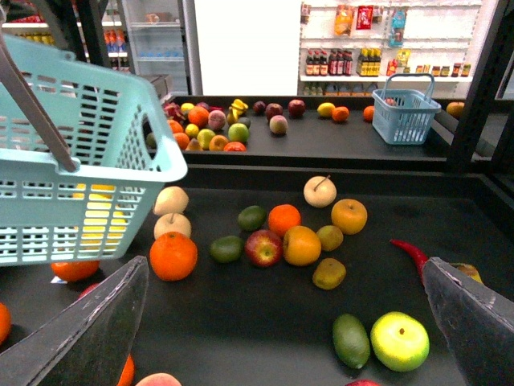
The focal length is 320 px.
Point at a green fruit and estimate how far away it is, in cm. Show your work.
Pixel: (350, 338)
Endpoints: (334, 348), (367, 335)
Apparent size = sqrt((367 - 334)**2 + (348 - 335)**2) = 35 px
True size ~ 5.6 cm
Depth = focal length * true size / apparent size = 320 * 5.6 / 35 = 51.2 cm
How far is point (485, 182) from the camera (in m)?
0.877
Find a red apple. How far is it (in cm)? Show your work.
Pixel: (263, 245)
Endpoints: (255, 231), (272, 264)
Apparent size = sqrt((272 - 255)**2 + (264 - 231)**2) = 37 px
True size ~ 7.9 cm
Depth = focal length * true size / apparent size = 320 * 7.9 / 37 = 68.3 cm
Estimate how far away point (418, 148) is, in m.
1.270
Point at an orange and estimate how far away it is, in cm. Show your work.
Pixel: (173, 252)
Endpoints: (156, 240), (190, 274)
Apparent size = sqrt((190 - 156)**2 + (274 - 240)**2) = 48 px
True size ~ 9.6 cm
Depth = focal length * true size / apparent size = 320 * 9.6 / 48 = 64.0 cm
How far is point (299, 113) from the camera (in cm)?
162.3
